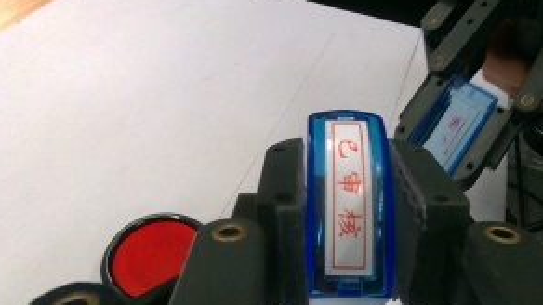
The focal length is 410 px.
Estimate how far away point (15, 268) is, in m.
0.25
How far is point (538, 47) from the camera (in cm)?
20.0
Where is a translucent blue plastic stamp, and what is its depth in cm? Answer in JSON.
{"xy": [350, 229], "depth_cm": 10.0}
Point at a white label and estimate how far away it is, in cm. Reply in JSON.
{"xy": [350, 183], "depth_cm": 10.3}
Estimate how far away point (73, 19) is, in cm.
42.1
